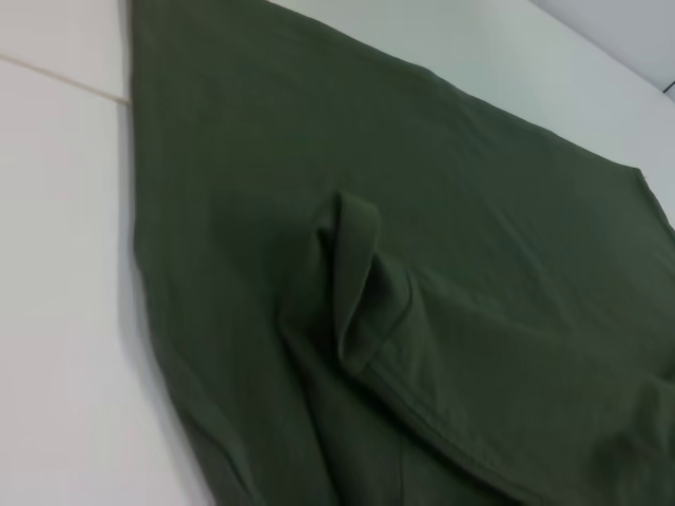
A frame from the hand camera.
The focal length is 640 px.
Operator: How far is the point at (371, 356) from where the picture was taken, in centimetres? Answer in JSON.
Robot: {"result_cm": 25.3}
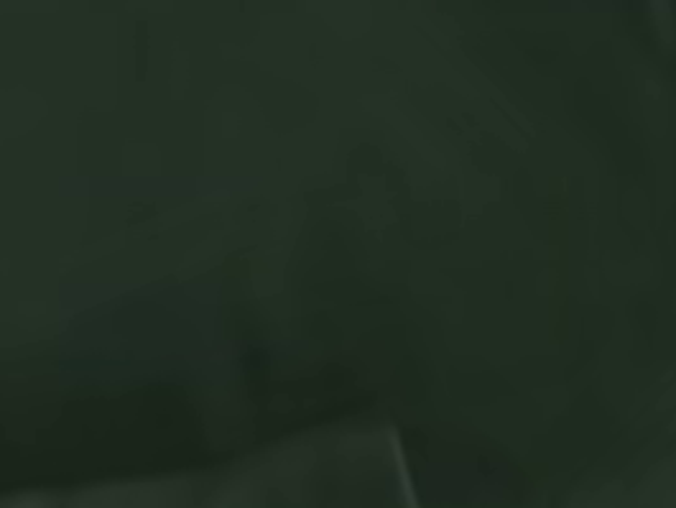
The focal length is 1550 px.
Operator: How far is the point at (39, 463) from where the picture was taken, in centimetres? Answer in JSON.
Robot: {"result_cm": 29.1}
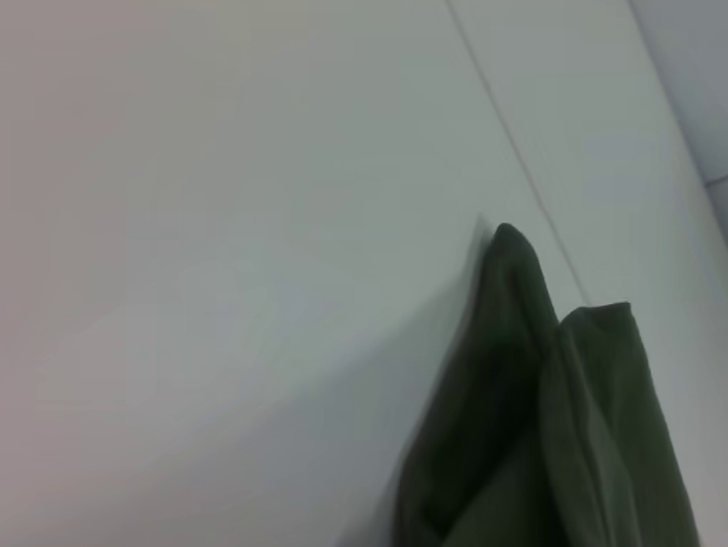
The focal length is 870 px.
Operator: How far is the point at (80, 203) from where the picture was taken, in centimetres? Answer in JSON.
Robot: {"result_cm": 15.3}
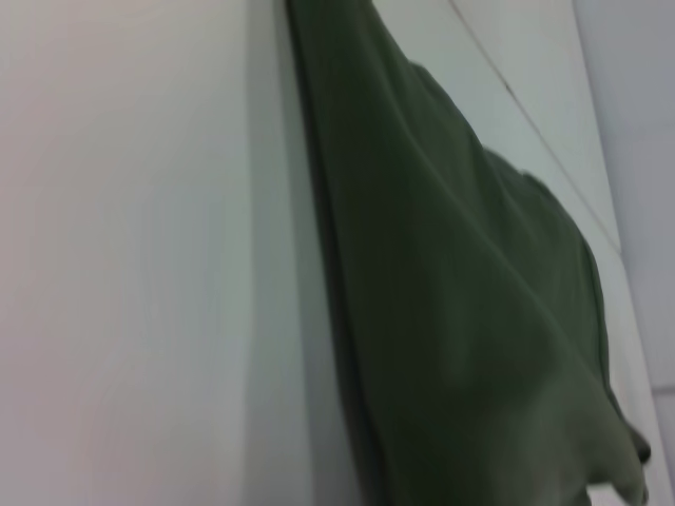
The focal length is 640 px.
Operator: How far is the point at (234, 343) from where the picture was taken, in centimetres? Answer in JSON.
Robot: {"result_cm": 17.7}
